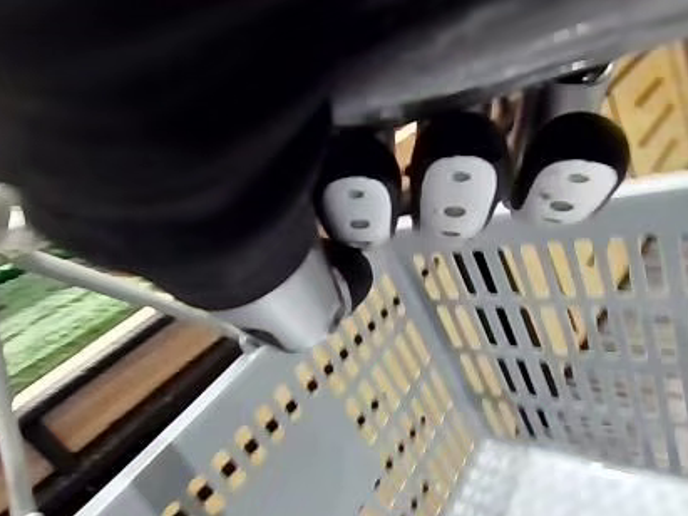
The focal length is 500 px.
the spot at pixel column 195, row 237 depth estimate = 6.9 cm
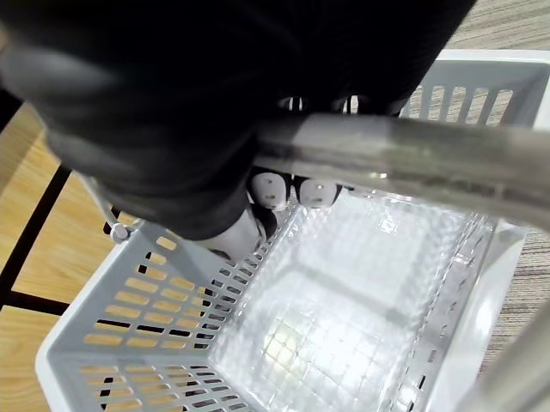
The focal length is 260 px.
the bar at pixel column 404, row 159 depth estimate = 5.7 cm
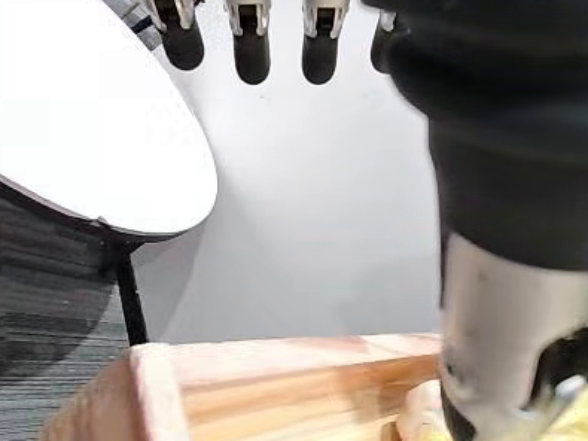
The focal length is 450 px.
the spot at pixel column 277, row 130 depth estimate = 92.1 cm
